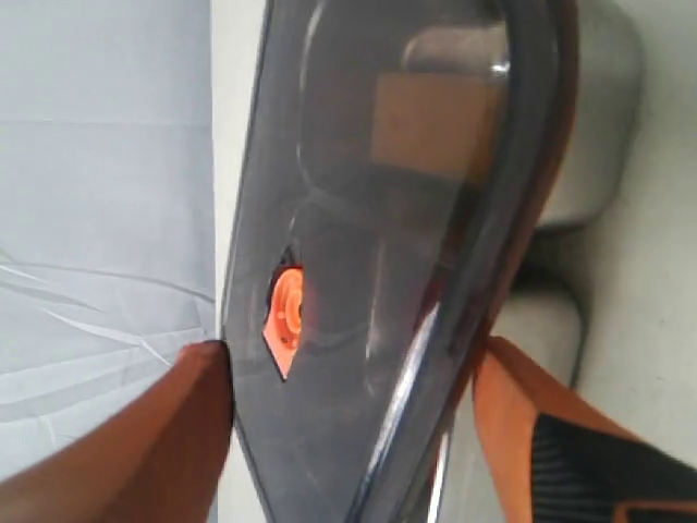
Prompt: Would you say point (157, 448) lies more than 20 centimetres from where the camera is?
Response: no

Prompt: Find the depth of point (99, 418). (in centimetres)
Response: 60.1 centimetres

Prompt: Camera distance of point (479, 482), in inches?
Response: 6.2 inches

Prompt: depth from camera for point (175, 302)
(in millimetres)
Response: 630 millimetres

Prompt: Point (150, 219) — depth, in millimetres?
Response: 608 millimetres

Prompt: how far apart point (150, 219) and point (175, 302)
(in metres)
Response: 0.101 metres

